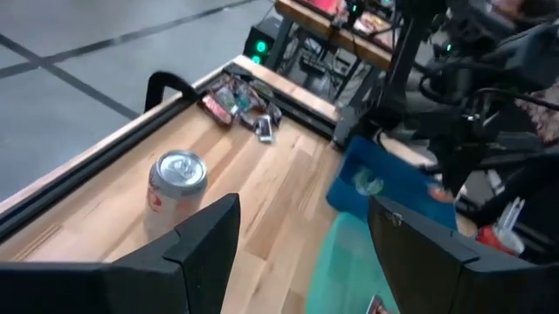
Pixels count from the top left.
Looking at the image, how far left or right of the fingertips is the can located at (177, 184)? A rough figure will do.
12 centimetres left

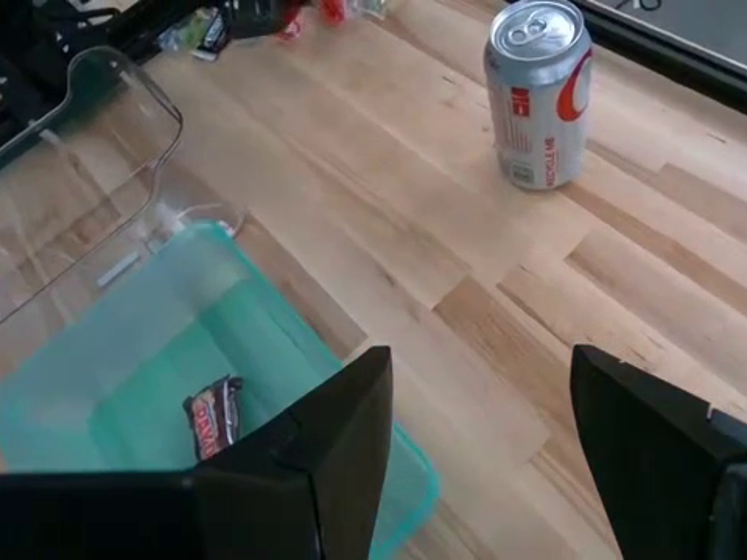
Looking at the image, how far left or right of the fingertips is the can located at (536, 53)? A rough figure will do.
4 centimetres right

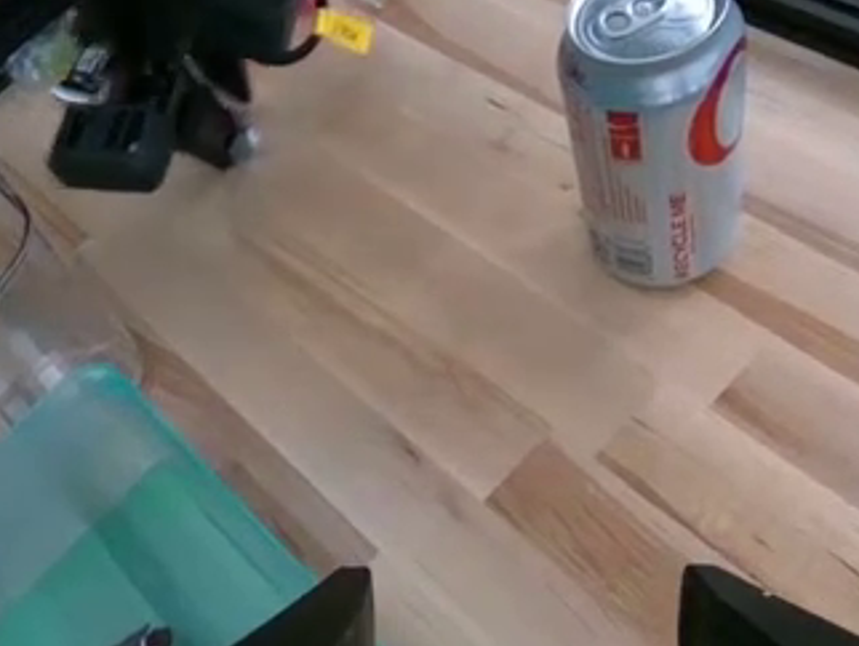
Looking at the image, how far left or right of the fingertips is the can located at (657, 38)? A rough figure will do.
5 centimetres right

